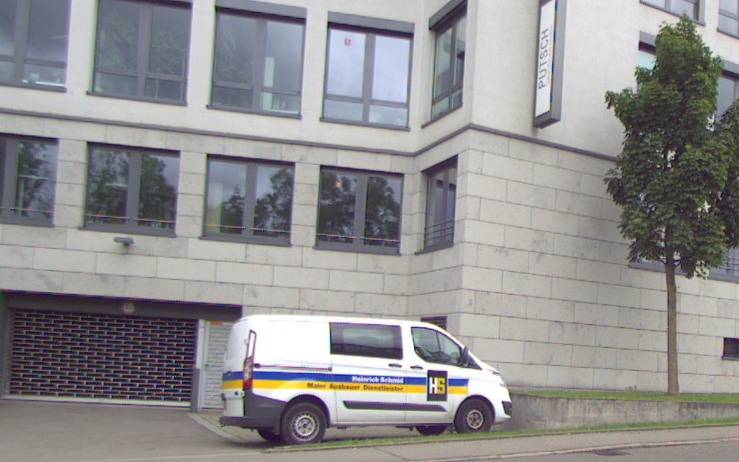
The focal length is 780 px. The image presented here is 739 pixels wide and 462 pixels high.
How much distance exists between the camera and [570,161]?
18.5 m

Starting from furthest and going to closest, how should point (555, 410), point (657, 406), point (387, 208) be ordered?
point (387, 208) > point (657, 406) > point (555, 410)

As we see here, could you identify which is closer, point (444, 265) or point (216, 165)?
point (444, 265)

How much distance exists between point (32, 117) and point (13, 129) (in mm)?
512

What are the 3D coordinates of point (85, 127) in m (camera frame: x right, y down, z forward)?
(-6.54, -2.25, 20.33)

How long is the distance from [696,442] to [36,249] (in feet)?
51.1

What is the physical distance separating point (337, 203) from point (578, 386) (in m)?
8.32

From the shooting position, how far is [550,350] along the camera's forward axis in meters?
17.8

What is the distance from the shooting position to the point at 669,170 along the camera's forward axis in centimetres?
1602

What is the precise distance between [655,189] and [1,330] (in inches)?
614

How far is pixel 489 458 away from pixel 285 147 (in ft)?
39.6

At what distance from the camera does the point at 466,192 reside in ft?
57.2

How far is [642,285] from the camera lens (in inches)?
746

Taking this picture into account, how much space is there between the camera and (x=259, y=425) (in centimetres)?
1344

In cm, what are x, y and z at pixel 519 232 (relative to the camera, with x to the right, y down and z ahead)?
(345, 1, 1783)

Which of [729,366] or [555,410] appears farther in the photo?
[729,366]

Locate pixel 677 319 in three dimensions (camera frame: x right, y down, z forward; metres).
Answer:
(8.00, 2.16, 19.29)

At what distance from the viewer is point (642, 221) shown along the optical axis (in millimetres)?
15906

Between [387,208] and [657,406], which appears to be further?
[387,208]

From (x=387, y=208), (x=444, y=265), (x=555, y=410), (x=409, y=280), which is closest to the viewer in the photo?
(x=555, y=410)

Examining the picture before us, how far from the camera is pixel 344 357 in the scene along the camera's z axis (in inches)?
489

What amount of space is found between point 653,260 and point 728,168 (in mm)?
3544

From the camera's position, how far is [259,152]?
801 inches
